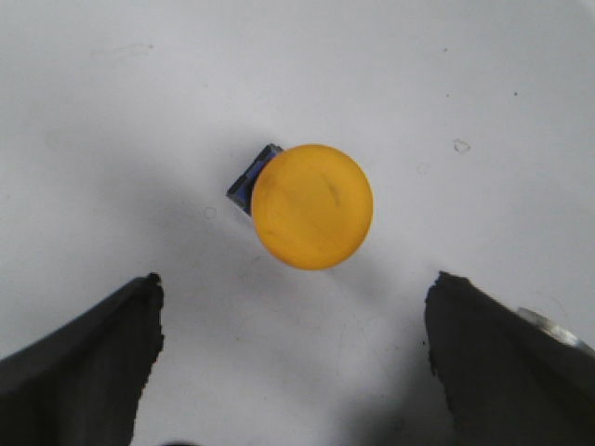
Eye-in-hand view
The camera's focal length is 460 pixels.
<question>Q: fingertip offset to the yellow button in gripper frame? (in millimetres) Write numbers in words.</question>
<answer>right: five millimetres, then up: twenty-three millimetres, then forward: thirty-three millimetres</answer>
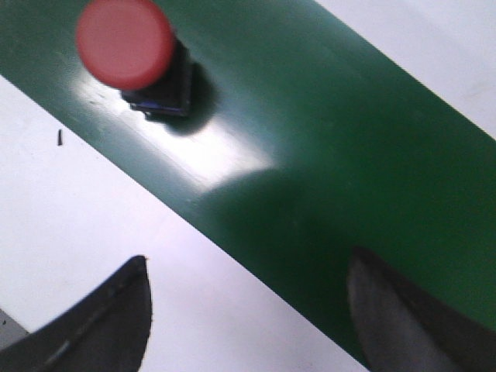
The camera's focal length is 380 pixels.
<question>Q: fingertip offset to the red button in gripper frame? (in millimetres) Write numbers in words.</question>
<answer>left: fifty millimetres, then up: seventy millimetres, then forward: sixty-five millimetres</answer>
